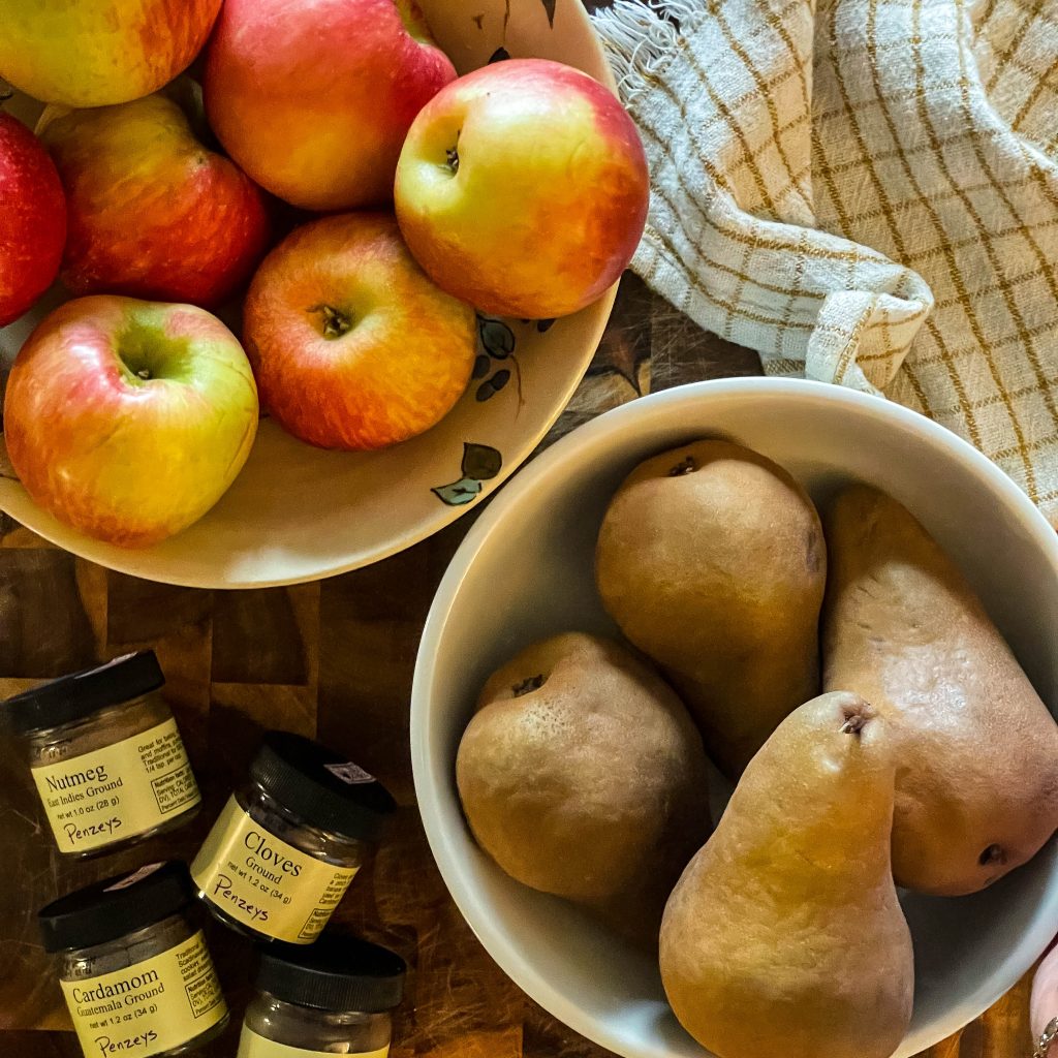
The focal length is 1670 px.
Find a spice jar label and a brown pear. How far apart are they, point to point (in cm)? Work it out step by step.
Spice jar label: at (268, 879), depth ≈ 52.3 cm
Brown pear: at (719, 586), depth ≈ 50.0 cm
Difference in the image plane ≈ 16.6 cm
Depth difference = 52.3 − 50.0 = 2.3 cm
Total distance = √(difference in the image plane² + depth difference²) = √(16.6² + 2.3²) = 16.8 cm
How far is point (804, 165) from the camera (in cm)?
55.9
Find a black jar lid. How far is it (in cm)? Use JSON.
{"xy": [116, 907], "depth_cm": 52.6}
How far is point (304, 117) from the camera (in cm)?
47.8
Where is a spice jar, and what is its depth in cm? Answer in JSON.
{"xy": [289, 841], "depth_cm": 52.2}
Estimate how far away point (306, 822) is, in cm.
51.9
